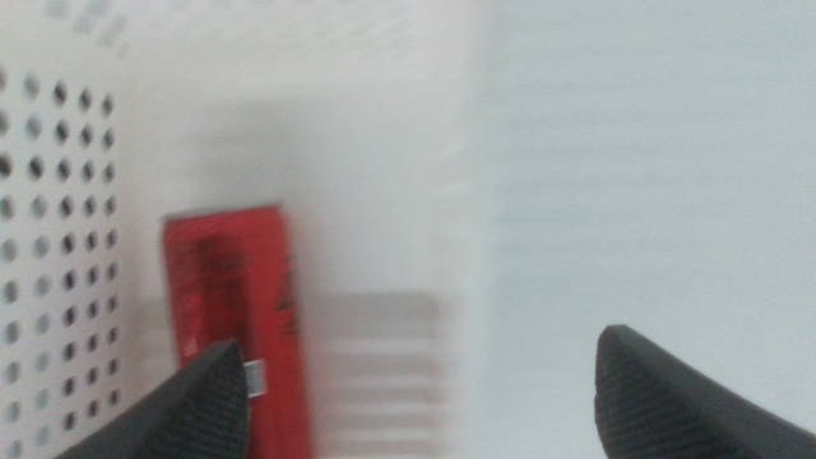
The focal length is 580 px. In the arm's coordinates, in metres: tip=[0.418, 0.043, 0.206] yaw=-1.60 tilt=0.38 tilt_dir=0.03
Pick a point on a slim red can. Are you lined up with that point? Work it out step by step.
Slim red can: at (242, 319)
Where the gripper would land: (428, 293)
Offset right in the picture ≈ -0.073 m
Offset up in the picture ≈ -0.001 m
Picture right, in the arm's axes = (cos(yaw), sin(yaw)) = (cos(-1.60), sin(-1.60)) = (-0.029, -1.000)
Picture up, in the arm's axes = (-sin(yaw), cos(yaw)) = (1.000, -0.029)
Move = offset right × picture right + offset up × picture up = -0.073 × (-0.029, -1.000) + (-0.001) × (1.000, -0.029) = (0.001, 0.073) m
New position = tip + move = (0.418, 0.043) + (0.001, 0.073) = (0.419, 0.116) m
Distance to move = √(0.001² + 0.073²) = 0.073 m
Lined up (within 0.02 m)? 0.073 ≥ 0.02, so no
